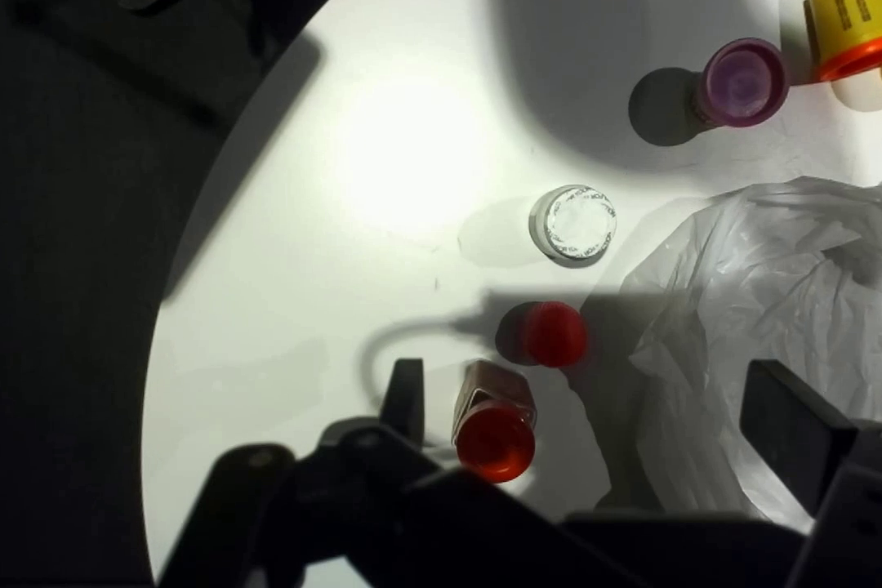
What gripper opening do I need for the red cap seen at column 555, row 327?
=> 4.2 cm wide.
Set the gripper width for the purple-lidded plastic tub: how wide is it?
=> The purple-lidded plastic tub: about 5.1 cm.
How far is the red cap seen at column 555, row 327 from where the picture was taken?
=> Around 39.7 cm.
